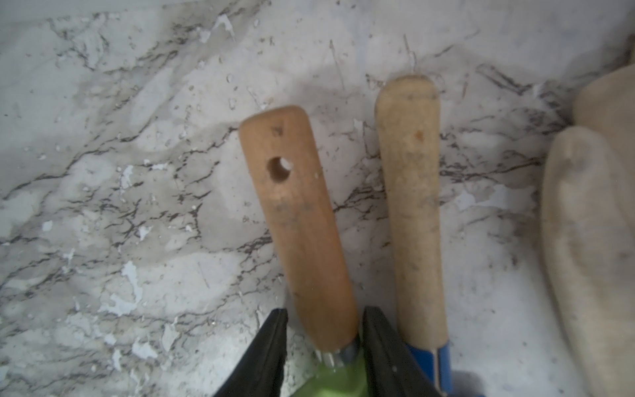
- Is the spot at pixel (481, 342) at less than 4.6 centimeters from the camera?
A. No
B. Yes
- A
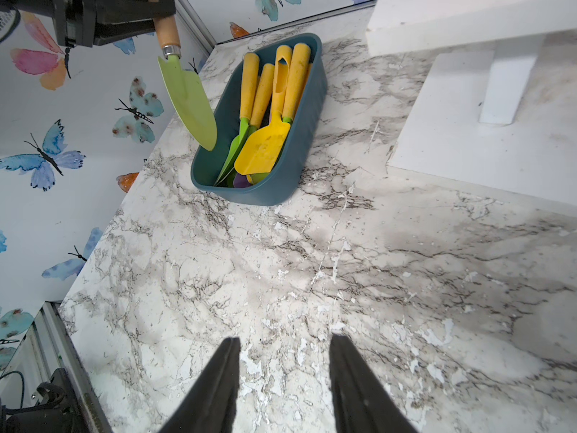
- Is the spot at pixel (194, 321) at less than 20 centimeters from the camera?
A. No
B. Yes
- A
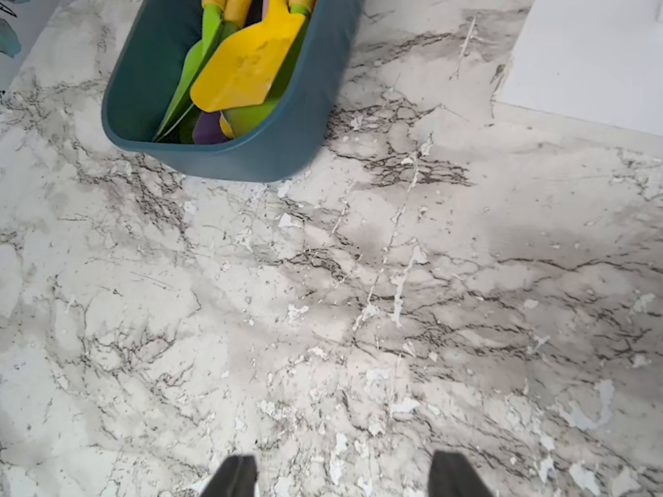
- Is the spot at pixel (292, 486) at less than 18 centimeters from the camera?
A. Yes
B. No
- B
